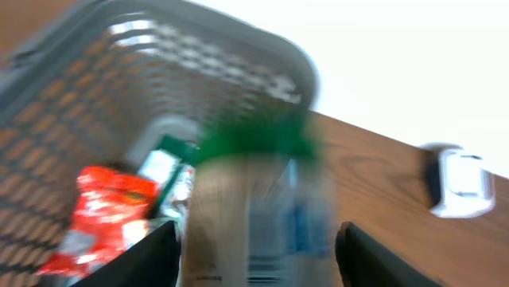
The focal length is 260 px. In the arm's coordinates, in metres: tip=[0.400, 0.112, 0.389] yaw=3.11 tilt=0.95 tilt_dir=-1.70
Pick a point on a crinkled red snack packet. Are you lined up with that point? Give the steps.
Crinkled red snack packet: at (117, 194)
Spot straight below the gripper: (222, 269)
Offset right in the image: about -0.173 m
Offset up in the image: about 0.100 m
Image right, in the arm's axes = (cos(yaw), sin(yaw)) = (cos(3.11), sin(3.11)) = (-1.000, 0.032)
Image up, in the arm's axes = (-sin(yaw), cos(yaw)) = (-0.032, -1.000)
Move = offset right * image right + offset up * image up = -0.173 * (-1.000, 0.032) + 0.100 * (-0.032, -1.000) = (0.170, -0.106) m
New position = tip + move = (0.400, 0.112) + (0.170, -0.106) = (0.570, 0.006) m
Distance to move = sqrt(0.170^2 + (-0.106)^2) = 0.200 m
Lined up (within 0.02 m)? 0.200 >= 0.02, so no
